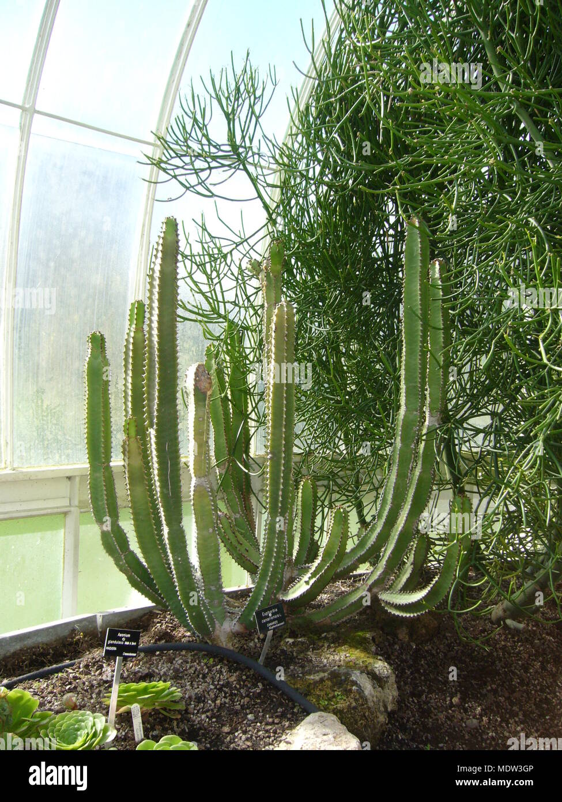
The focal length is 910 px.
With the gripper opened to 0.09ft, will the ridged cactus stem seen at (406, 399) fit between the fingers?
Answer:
No
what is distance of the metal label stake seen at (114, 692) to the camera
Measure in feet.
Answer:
8.0ft
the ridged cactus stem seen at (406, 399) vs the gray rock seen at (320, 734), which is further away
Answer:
The ridged cactus stem
